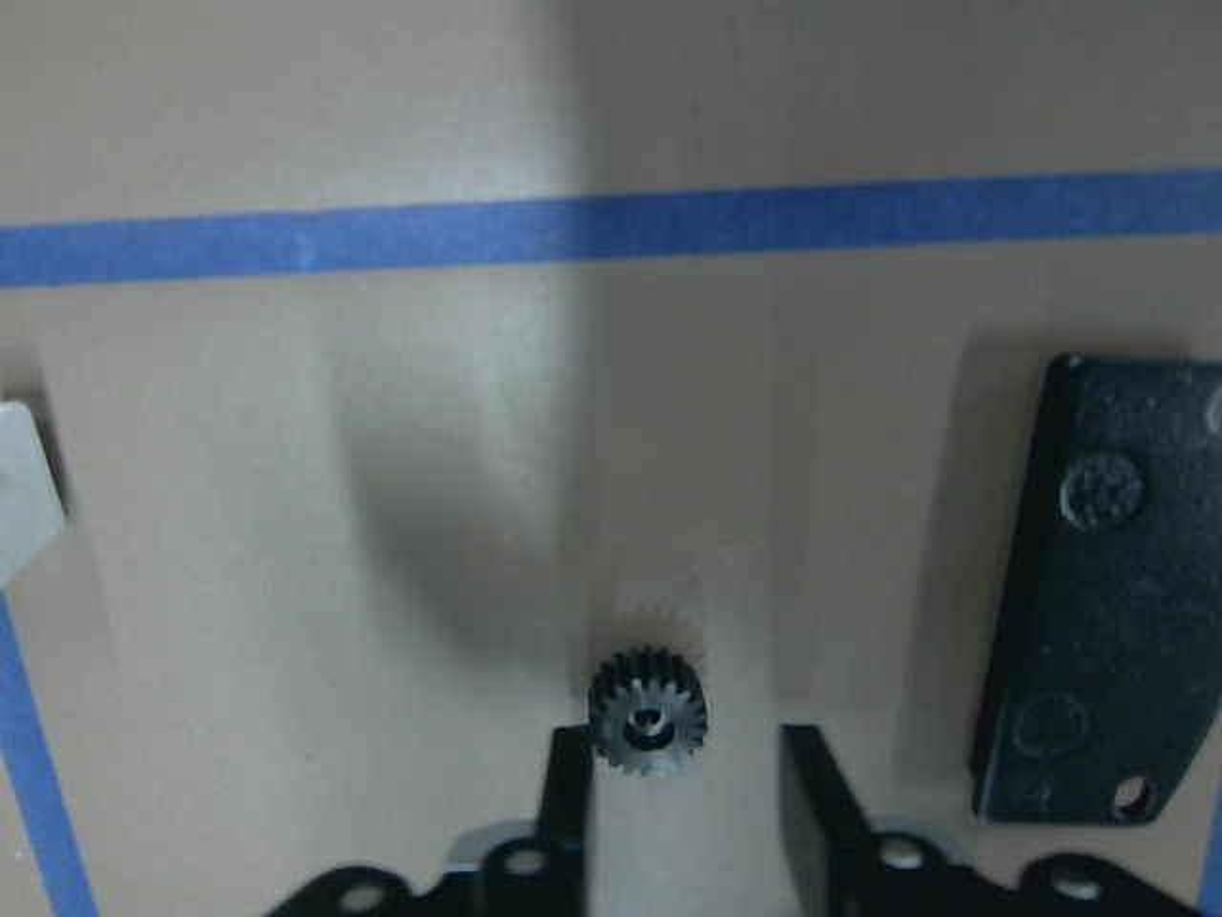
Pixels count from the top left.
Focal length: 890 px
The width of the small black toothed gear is 0.020 m.
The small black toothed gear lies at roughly 0.155 m from the camera.
